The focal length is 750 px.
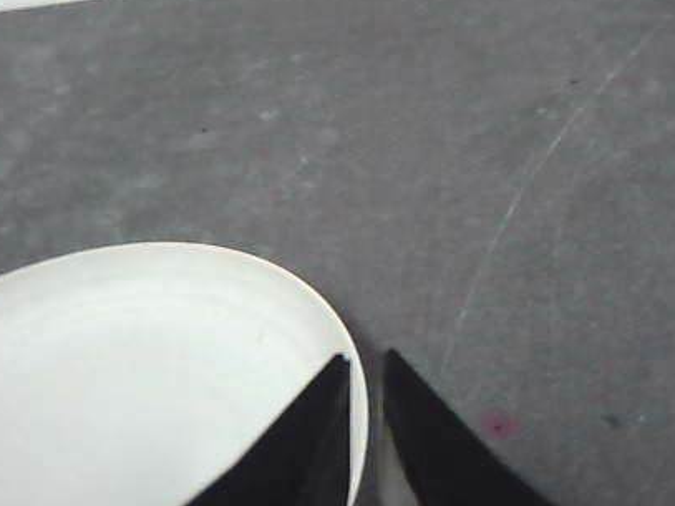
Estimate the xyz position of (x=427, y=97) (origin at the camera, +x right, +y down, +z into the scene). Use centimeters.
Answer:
(5.6, -9.7, 45.7)

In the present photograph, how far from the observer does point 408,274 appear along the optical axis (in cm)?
32.7

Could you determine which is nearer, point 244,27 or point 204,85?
point 204,85

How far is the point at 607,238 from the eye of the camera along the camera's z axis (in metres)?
0.328

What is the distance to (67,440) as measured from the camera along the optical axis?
277mm

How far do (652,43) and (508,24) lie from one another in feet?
0.342

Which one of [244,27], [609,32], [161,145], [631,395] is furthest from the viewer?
[244,27]

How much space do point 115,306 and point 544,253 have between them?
0.185 metres

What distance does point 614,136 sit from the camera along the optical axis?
1.287 feet

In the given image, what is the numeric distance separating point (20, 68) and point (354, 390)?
45.2 cm

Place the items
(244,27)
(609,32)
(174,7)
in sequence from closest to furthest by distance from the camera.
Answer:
1. (609,32)
2. (244,27)
3. (174,7)

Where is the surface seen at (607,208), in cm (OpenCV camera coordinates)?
(12.6, -2.1, 34.4)

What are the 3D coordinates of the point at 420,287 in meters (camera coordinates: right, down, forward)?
(0.035, 0.015, 0.319)

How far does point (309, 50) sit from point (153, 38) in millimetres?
142

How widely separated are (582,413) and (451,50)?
0.318 metres

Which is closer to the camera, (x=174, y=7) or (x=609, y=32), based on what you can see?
(x=609, y=32)

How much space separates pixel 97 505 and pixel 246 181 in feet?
0.643

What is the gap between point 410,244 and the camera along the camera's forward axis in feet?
1.124

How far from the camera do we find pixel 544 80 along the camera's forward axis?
45.6cm

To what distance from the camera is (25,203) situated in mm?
416

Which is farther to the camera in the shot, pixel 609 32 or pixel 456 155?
pixel 609 32

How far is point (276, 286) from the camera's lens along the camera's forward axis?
29.7 centimetres

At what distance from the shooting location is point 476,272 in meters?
0.322
